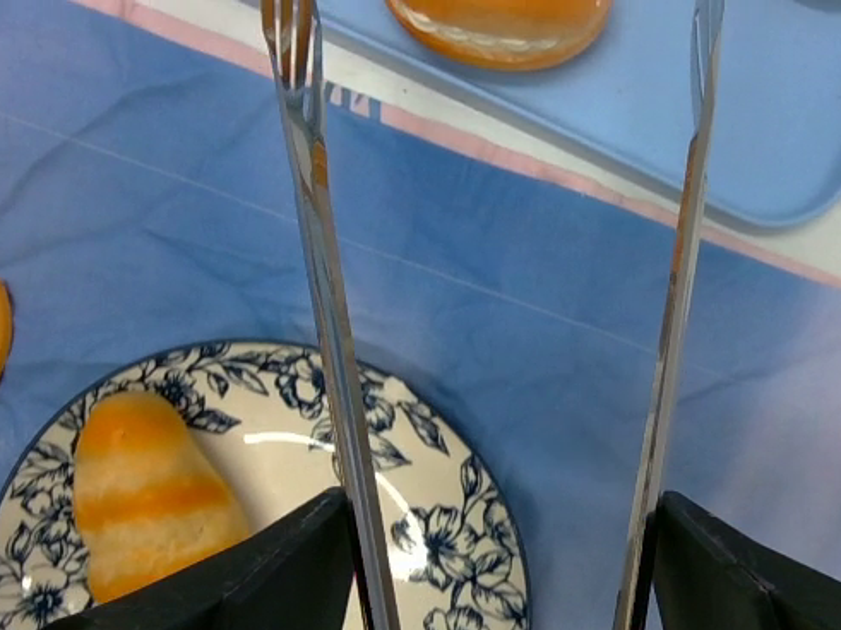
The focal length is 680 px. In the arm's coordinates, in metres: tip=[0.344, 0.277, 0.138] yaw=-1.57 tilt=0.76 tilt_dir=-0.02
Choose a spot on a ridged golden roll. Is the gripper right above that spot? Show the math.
Ridged golden roll: at (156, 509)
Spot straight below the gripper: (496, 429)
Error right in the image ≈ -0.120 m
Error up in the image ≈ -0.022 m
Image right, in the arm's axes = (cos(yaw), sin(yaw)) = (cos(-1.57), sin(-1.57)) = (0.001, -1.000)
Image up, in the arm's axes = (-sin(yaw), cos(yaw)) = (1.000, 0.001)
Move = error right × image right + error up × image up = -0.120 × (0.001, -1.000) + (-0.022) × (1.000, 0.001) = (-0.022, 0.120) m
Goal = tip + move = (0.344, 0.277) + (-0.022, 0.120) = (0.322, 0.397) m
Length of the move = √((-0.022)² + 0.120²) = 0.122 m
Lined up (within 0.02 m)? 0.122 ≥ 0.02, so no
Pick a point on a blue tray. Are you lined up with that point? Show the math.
Blue tray: at (811, 67)
Spot straight below the gripper: (496, 429)
Error right in the image ≈ 0.125 m
Error up in the image ≈ 0.144 m
Image right, in the arm's axes = (cos(yaw), sin(yaw)) = (cos(-1.57), sin(-1.57)) = (0.001, -1.000)
Image up, in the arm's axes = (-sin(yaw), cos(yaw)) = (1.000, 0.001)
Move = error right × image right + error up × image up = 0.125 × (0.001, -1.000) + 0.144 × (1.000, 0.001) = (0.144, -0.125) m
Goal = tip + move = (0.344, 0.277) + (0.144, -0.125) = (0.488, 0.152) m
Length of the move = √(0.144² + (-0.125)²) = 0.191 m
Lined up (within 0.02 m)? 0.191 ≥ 0.02, so no
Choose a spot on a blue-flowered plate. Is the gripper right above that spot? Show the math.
Blue-flowered plate: at (252, 401)
Spot straight below the gripper: (496, 429)
Error right in the image ≈ -0.097 m
Error up in the image ≈ 0.013 m
Image right, in the arm's axes = (cos(yaw), sin(yaw)) = (cos(-1.57), sin(-1.57)) = (0.001, -1.000)
Image up, in the arm's axes = (-sin(yaw), cos(yaw)) = (1.000, 0.001)
Move = error right × image right + error up × image up = -0.097 × (0.001, -1.000) + 0.013 × (1.000, 0.001) = (0.013, 0.097) m
Goal = tip + move = (0.344, 0.277) + (0.013, 0.097) = (0.357, 0.374) m
Length of the move = √(0.013² + 0.097²) = 0.098 m
Lined up (within 0.02 m)? 0.098 ≥ 0.02, so no
